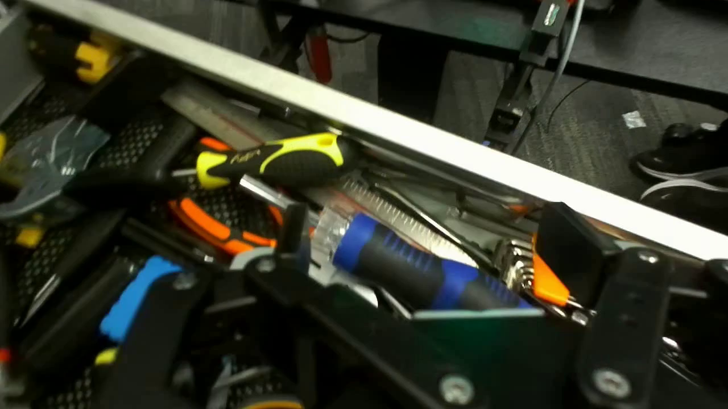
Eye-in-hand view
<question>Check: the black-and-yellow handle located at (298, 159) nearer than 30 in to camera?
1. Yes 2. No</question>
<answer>1. Yes</answer>
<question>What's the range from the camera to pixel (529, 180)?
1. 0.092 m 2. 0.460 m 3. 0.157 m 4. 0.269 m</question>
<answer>4. 0.269 m</answer>
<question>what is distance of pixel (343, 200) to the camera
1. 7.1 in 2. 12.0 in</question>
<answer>2. 12.0 in</answer>
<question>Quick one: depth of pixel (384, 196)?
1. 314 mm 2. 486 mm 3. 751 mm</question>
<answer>1. 314 mm</answer>
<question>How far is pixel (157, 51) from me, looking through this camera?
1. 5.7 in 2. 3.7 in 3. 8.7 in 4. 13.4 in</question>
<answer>4. 13.4 in</answer>
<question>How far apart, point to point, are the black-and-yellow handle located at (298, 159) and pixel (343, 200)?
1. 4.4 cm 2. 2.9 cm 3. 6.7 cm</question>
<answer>1. 4.4 cm</answer>
